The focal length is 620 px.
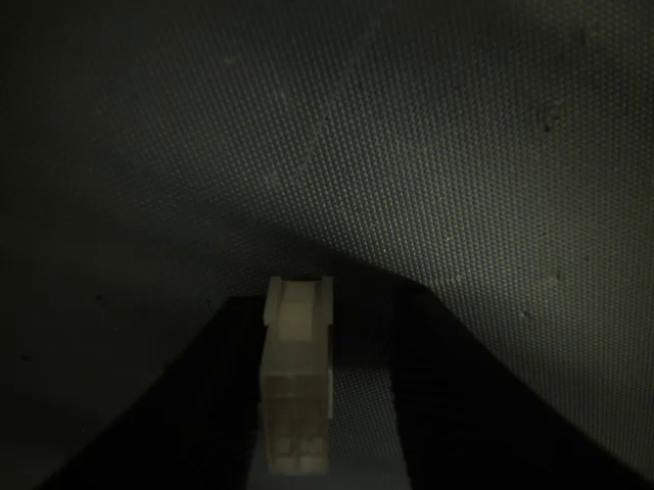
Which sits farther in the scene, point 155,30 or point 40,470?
point 40,470

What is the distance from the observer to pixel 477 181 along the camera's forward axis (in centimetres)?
10.6

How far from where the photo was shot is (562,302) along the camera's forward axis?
4.62 inches

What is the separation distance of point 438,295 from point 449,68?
4.2cm

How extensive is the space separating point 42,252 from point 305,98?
2.18 inches

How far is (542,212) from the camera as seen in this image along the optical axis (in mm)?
109

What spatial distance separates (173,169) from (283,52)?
2.7 cm

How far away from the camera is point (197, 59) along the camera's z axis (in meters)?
0.097

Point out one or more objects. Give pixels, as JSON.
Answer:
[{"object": "white terminal", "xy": [296, 393]}]

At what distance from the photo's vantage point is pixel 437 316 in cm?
10.2

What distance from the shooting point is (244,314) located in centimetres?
10.6

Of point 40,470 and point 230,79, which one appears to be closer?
point 230,79

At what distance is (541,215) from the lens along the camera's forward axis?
10.9cm

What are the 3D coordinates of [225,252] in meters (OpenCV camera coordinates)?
(-0.019, 0.001, 0.113)

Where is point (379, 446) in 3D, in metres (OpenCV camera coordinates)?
(0.011, 0.043, 0.134)

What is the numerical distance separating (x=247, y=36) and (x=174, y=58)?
1.2cm

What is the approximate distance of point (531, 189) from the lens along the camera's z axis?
10.7 centimetres
